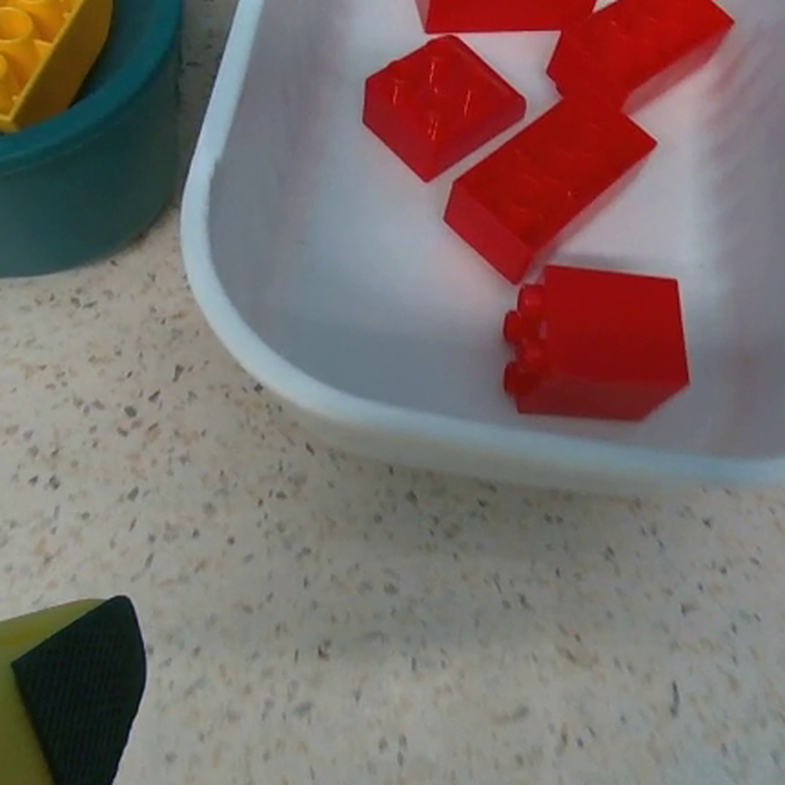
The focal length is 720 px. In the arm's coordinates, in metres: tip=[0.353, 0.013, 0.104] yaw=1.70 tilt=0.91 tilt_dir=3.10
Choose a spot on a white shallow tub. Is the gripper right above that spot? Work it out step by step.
White shallow tub: pixel (438, 428)
Going straight down, the gripper lands at: (405, 666)
Gap right in the image: about -0.003 m
Gap up in the image: about 0.039 m
Image right, in the arm's axes = (cos(yaw), sin(yaw)) = (cos(1.70), sin(1.70)) = (-0.129, 0.992)
Image up, in the arm's axes = (-sin(yaw), cos(yaw)) = (-0.992, -0.129)
Move = gap right * image right + gap up * image up = -0.003 * (-0.129, 0.992) + 0.039 * (-0.992, -0.129) = (-0.038, -0.008) m
New position = tip + move = (0.353, 0.013) + (-0.038, -0.008) = (0.315, 0.005) m
Length of the move = sqrt((-0.038)^2 + (-0.008)^2) = 0.039 m
Lined up (within 0.02 m)? 0.039 >= 0.02, so no
